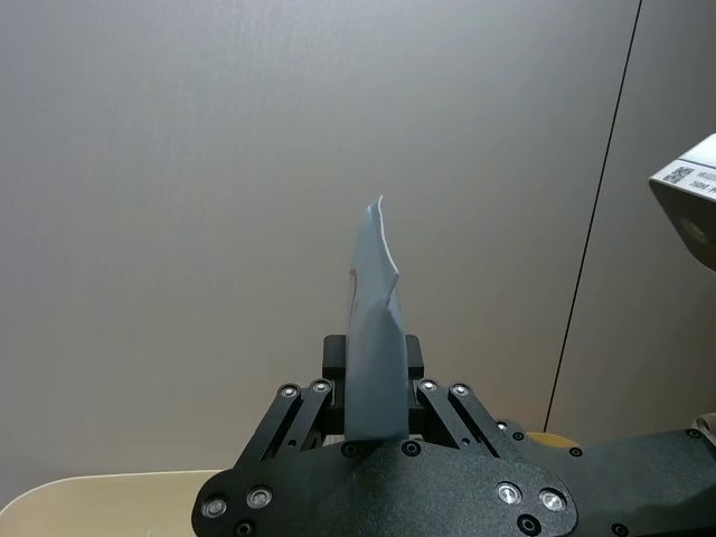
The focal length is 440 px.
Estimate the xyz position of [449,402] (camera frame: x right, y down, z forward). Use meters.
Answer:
(0.029, 0.041, 0.138)

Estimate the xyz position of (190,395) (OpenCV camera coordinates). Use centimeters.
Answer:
(-15.5, 11.7, 41.0)

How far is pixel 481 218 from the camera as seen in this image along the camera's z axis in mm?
523

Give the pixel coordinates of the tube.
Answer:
[375,336]

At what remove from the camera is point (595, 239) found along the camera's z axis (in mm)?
611

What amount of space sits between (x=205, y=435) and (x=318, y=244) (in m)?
0.21

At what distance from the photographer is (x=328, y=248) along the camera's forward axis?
1.465ft

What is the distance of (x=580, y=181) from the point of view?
58.2 centimetres

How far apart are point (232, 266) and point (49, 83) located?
0.20 m

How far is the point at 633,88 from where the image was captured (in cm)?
59.6

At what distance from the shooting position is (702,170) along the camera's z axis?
0.426 ft

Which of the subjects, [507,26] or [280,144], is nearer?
[280,144]

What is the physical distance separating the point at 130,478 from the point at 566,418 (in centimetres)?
57.0

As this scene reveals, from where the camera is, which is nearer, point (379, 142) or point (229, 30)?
point (229, 30)

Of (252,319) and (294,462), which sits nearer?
(294,462)

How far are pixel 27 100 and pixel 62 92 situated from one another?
0.02 m

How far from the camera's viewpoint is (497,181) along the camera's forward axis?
0.52m

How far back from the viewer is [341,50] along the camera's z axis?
0.42 meters
